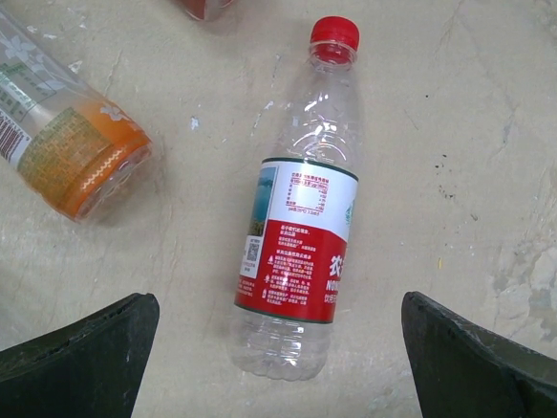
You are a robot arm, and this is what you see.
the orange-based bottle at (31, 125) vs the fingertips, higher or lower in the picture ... higher
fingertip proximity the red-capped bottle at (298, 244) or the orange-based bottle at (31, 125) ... red-capped bottle
